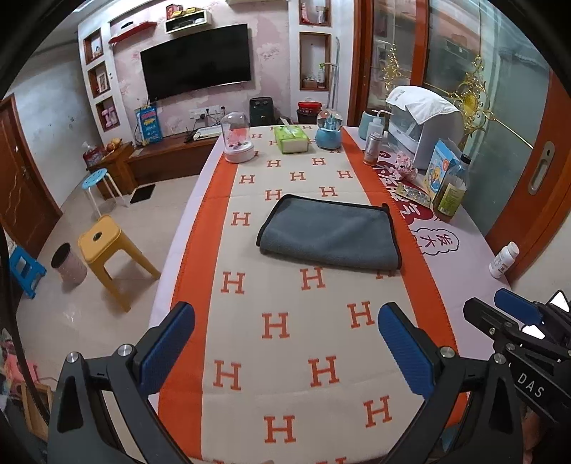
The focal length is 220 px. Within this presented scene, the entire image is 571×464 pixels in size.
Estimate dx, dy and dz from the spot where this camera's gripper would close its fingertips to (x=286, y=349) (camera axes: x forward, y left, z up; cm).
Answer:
(18.8, -0.3, -13.6)

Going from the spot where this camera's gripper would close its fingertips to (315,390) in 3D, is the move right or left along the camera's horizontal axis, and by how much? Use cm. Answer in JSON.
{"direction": "right", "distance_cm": 4.6}

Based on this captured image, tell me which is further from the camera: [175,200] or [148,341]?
[175,200]

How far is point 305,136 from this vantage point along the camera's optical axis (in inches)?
27.70

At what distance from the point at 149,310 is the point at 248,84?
82.70 inches

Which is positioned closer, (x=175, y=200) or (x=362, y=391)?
(x=362, y=391)

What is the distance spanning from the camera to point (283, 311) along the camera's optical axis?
0.362 m

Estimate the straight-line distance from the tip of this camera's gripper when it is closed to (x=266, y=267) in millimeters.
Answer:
295

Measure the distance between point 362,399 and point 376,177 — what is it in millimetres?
613

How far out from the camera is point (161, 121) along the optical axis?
6.139 feet

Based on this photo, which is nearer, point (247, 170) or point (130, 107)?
point (247, 170)

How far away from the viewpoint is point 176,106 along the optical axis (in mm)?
1776

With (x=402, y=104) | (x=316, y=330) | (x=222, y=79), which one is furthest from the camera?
(x=222, y=79)

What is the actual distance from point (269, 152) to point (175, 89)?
1781 millimetres

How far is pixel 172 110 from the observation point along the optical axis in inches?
70.94

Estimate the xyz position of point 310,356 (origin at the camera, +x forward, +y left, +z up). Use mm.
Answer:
(309, -41, -179)

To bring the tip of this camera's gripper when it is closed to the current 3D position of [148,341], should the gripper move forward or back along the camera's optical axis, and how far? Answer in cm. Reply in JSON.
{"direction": "back", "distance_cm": 6.0}

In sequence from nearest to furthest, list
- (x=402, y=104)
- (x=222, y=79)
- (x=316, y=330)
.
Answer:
1. (x=316, y=330)
2. (x=402, y=104)
3. (x=222, y=79)

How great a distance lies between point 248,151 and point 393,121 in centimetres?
58.9

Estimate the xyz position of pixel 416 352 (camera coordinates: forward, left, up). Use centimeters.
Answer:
(6.8, -5.2, -4.4)

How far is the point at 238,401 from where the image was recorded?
0.851ft

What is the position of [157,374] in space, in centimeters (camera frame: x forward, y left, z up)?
(6.5, 5.1, -5.3)

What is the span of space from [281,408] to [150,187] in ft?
7.821

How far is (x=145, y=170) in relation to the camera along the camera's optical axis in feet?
6.237

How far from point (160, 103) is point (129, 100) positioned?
40.9cm

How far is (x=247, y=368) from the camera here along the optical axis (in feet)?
0.971

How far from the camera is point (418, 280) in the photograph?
389mm
